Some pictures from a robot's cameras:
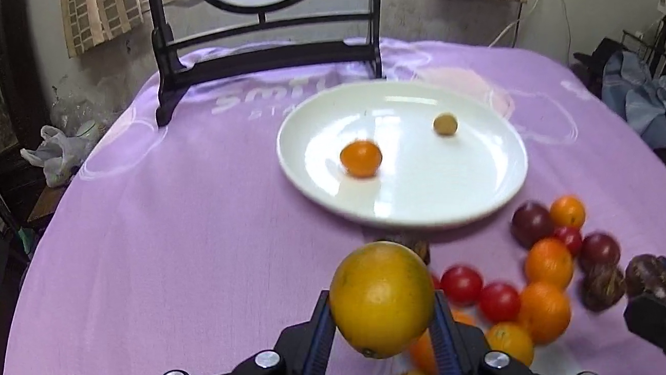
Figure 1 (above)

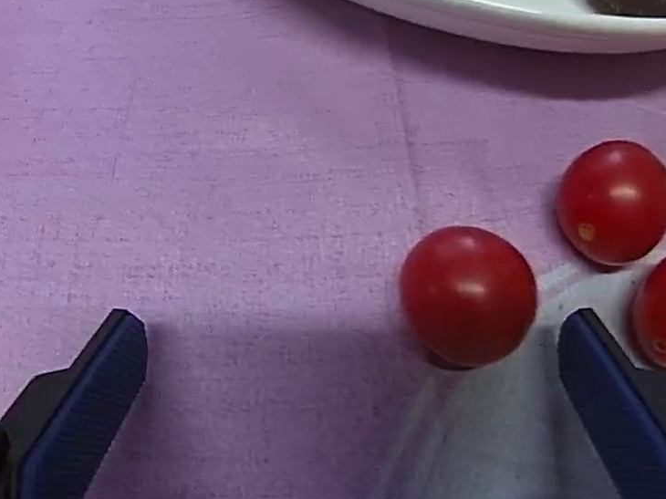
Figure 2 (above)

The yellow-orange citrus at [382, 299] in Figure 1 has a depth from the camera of 9.7 centimeters.
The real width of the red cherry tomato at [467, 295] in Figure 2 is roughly 2.9 centimeters.
